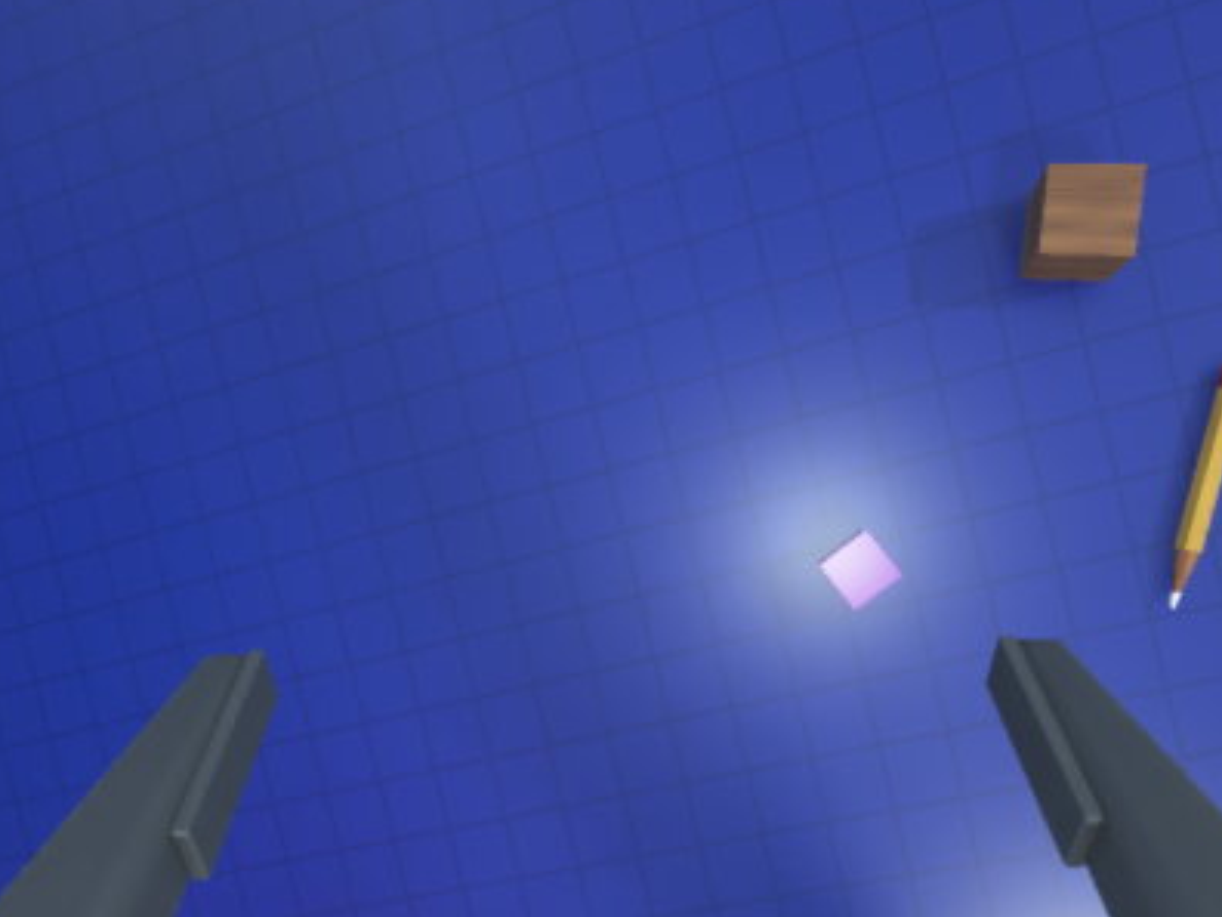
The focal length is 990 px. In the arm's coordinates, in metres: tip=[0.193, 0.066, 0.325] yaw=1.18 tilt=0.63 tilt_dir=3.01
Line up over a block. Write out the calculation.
Block: at (859, 569)
Where the gripper would land if it went straight down: (755, 575)
Gap right in the picture ≈ 0.045 m
Gap up in the picture ≈ 0.002 m
Picture right, in the arm's axes = (cos(yaw), sin(yaw)) = (cos(1.18), sin(1.18)) = (0.381, 0.925)
Picture up, in the arm's axes = (-sin(yaw), cos(yaw)) = (-0.925, 0.381)
Move = gap right · picture right + gap up · picture up = 0.045 · (0.381, 0.925) + 0.002 · (-0.925, 0.381) = (0.015, 0.042) m
Goal = tip + move = (0.193, 0.066) + (0.015, 0.042) = (0.208, 0.108) m
Distance to move = √(0.015² + 0.042²) = 0.045 m
Lined up before the move (within 0.02 m)? 0.045 ≥ 0.02, so no
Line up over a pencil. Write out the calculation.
Pencil: at (1208, 470)
Where the gripper would land if it went straight down: (755, 575)
Gap right in the picture ≈ 0.183 m
Gap up in the picture ≈ 0.040 m
Picture right, in the arm's axes = (cos(yaw), sin(yaw)) = (cos(1.18), sin(1.18)) = (0.381, 0.925)
Picture up, in the arm's axes = (-sin(yaw), cos(yaw)) = (-0.925, 0.381)
Move = gap right · picture right + gap up · picture up = 0.183 · (0.381, 0.925) + 0.040 · (-0.925, 0.381) = (0.033, 0.185) m
Goal = tip + move = (0.193, 0.066) + (0.033, 0.185) = (0.226, 0.251) m
Distance to move = √(0.033² + 0.185²) = 0.188 m
Lined up before the move (within 0.02 m)? 0.188 ≥ 0.02, so no
